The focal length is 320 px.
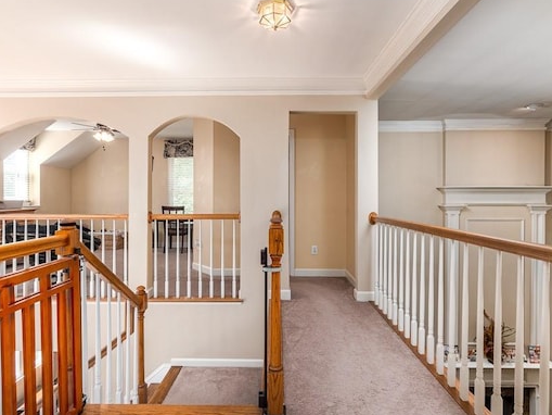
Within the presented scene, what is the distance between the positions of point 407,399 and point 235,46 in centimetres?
271

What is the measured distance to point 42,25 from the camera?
2.29m

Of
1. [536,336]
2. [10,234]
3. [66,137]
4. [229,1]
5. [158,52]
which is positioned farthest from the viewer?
[66,137]

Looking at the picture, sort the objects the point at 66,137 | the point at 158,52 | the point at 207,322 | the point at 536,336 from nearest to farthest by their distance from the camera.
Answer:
the point at 158,52 → the point at 207,322 → the point at 536,336 → the point at 66,137

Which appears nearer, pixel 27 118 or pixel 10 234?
pixel 27 118

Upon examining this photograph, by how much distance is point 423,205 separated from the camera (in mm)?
4660

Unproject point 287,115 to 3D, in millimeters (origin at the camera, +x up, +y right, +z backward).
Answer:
(980, 127, -3416)

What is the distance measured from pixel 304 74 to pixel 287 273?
2.06 m

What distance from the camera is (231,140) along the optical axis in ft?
14.9

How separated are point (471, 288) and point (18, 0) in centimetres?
571

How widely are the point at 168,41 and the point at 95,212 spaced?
6644 millimetres

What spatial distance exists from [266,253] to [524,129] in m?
4.70

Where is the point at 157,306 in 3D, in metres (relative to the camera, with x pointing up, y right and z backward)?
(-1.06, -1.26, -3.47)

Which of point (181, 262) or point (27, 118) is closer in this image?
point (27, 118)

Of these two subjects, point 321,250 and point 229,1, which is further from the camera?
point 321,250

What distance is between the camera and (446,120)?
455cm

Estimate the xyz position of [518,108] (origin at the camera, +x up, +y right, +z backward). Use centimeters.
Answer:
(124, 302, -399)

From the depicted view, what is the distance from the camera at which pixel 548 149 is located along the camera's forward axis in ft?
15.2

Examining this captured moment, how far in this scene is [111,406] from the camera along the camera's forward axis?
5.82 feet

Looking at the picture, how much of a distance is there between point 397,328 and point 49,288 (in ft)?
7.87

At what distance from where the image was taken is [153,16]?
2.18 meters

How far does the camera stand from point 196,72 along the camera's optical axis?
3161mm

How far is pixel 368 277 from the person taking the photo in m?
3.38
